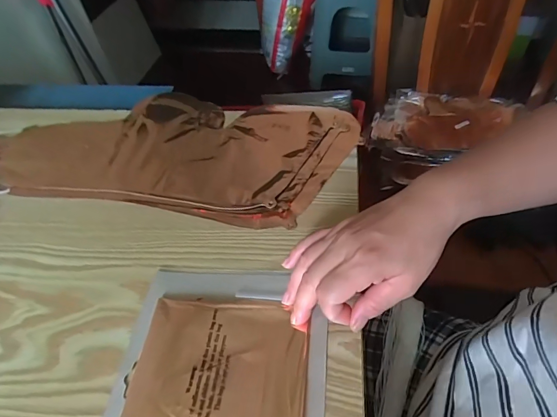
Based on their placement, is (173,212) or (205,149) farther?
(205,149)

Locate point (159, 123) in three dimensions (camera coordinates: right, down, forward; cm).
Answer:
(-15.9, -11.6, 53.4)

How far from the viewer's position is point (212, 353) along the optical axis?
312 millimetres

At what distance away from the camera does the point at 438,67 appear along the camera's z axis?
0.91 meters

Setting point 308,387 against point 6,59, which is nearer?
point 308,387

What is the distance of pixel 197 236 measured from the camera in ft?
1.32

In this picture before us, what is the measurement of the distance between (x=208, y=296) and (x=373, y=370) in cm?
28.1

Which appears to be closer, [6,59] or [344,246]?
[344,246]

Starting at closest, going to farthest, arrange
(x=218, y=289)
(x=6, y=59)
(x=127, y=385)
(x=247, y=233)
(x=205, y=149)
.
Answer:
(x=127, y=385) → (x=218, y=289) → (x=247, y=233) → (x=205, y=149) → (x=6, y=59)

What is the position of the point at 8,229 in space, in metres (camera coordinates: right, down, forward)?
(-0.288, 0.023, 0.439)

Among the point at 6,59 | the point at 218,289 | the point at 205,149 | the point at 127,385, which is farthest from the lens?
the point at 6,59

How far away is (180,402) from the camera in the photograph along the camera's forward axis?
0.951 ft

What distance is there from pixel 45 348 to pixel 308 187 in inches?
11.16

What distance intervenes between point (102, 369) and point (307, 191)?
25.1cm

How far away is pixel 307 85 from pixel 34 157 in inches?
80.30

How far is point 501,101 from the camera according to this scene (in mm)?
858

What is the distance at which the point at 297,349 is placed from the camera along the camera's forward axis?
0.31 metres

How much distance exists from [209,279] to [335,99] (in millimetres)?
652

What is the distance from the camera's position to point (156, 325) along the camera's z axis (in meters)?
0.34

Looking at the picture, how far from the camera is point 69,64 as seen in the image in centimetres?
120.0

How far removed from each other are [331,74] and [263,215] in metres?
1.80

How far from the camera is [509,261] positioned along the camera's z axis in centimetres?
74.2

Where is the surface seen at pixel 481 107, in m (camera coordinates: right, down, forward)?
(0.471, -0.235, 0.841)
